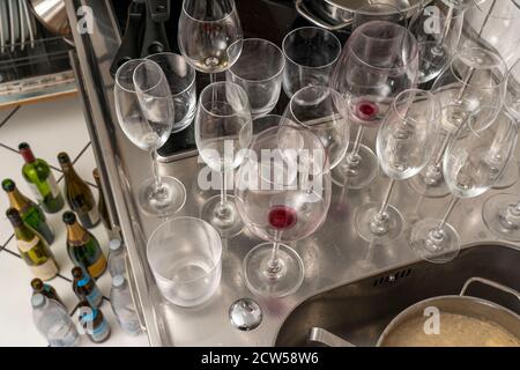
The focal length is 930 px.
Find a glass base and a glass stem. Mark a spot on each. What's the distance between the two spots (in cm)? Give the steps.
Glass base: at (276, 280), depth ≈ 110.5 cm
Glass stem: at (156, 171), depth ≈ 117.7 cm
Offset in the image plane ≈ 19.9 cm
Depth offset = 117.7 - 110.5 = 7.2 cm
Total distance = √(offset in the image plane² + depth offset²) = √(19.9² + 7.2²) = 21.2 cm
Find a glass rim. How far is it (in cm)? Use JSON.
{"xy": [190, 220], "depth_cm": 110.9}
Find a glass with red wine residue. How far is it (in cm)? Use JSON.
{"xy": [281, 204], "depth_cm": 104.3}
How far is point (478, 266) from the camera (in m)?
1.18
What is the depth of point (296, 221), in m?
1.04
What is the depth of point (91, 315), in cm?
148.7
